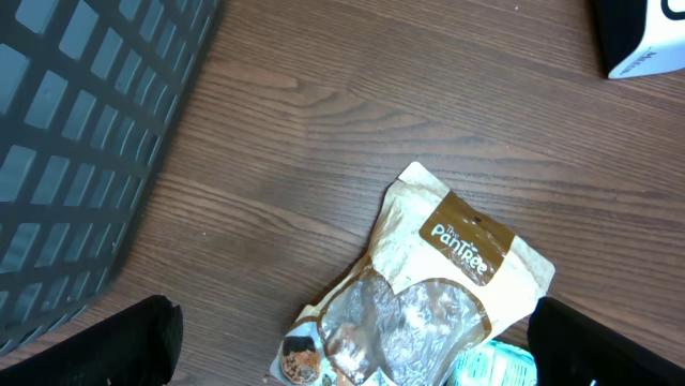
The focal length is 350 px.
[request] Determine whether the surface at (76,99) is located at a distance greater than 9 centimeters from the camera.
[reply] Yes.
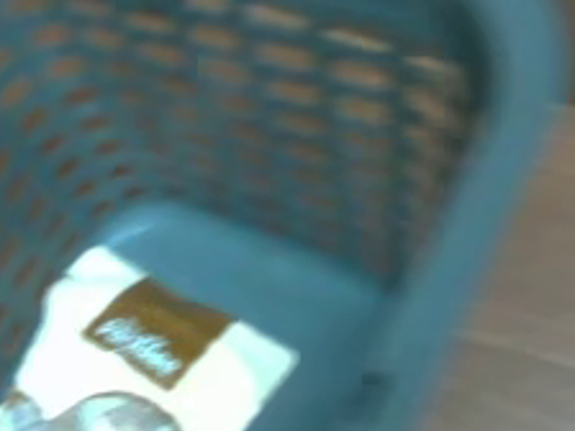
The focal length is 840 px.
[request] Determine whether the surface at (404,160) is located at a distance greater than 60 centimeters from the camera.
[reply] No.
